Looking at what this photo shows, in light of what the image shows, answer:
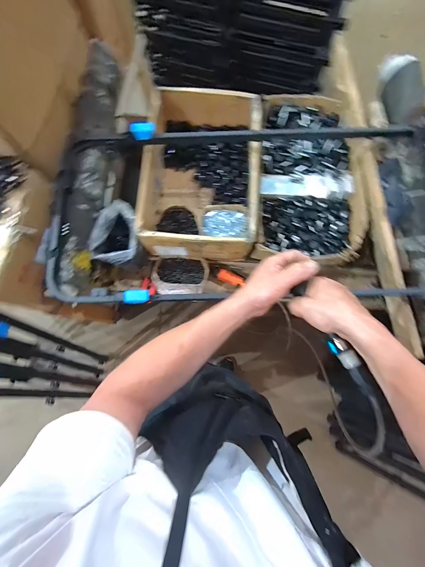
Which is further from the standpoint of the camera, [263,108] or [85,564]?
[263,108]

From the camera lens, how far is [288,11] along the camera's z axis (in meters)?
1.199

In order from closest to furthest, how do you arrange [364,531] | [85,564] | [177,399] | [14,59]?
[85,564]
[177,399]
[14,59]
[364,531]

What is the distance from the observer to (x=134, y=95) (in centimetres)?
114.0

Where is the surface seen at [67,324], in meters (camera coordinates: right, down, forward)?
(-0.912, 0.260, 1.529)

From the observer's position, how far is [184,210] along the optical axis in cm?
84.2

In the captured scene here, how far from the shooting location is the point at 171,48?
1.482 meters

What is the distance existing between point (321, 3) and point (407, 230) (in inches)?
49.84

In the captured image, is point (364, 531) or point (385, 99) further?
point (364, 531)

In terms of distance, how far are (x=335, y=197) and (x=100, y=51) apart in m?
0.915

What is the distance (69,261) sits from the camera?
2.233 ft

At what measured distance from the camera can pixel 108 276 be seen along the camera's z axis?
0.877m

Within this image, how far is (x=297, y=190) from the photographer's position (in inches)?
32.51

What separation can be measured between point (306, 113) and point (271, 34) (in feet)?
2.585

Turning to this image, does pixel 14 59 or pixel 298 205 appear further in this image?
pixel 298 205

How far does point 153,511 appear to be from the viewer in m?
0.224

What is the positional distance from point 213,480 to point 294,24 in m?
1.859

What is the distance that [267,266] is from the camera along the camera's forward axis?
426mm

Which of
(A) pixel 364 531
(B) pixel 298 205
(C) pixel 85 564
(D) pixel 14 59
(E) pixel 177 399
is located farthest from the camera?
(A) pixel 364 531

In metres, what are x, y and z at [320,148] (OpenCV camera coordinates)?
(0.382, -0.479, 0.864)

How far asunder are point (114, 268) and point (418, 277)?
958 millimetres

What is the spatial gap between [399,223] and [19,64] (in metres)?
1.073

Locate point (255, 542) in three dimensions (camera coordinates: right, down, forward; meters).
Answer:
(0.042, 0.249, 0.235)
